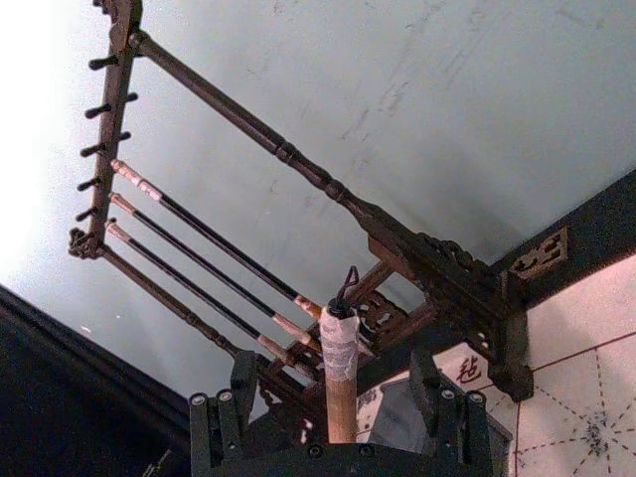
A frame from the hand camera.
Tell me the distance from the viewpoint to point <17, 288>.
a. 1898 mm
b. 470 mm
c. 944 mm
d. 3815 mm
c
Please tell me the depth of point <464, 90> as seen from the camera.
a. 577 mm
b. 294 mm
b
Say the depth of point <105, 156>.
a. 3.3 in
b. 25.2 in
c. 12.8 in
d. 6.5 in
c
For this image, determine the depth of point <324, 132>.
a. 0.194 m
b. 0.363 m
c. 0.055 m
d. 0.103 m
b
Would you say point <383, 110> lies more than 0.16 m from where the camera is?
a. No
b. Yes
b
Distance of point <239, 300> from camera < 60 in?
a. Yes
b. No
a
